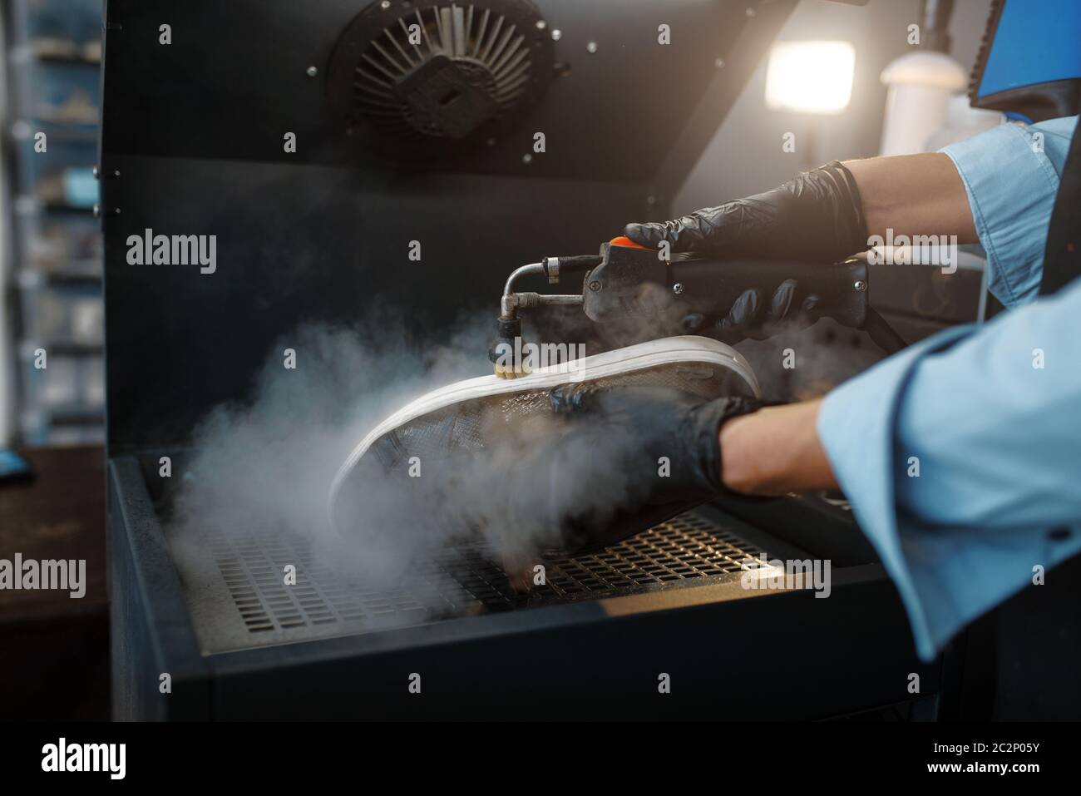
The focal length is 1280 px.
### Could you tell me whether the black rubber glove at (624, 461) would fit into a gap 4.1 cm wide?
A. Yes
B. No
B

### Check the length of the white shoe sole.
A. 7.9 cm
B. 52.5 cm
C. 27.9 cm
D. 14.9 cm
C

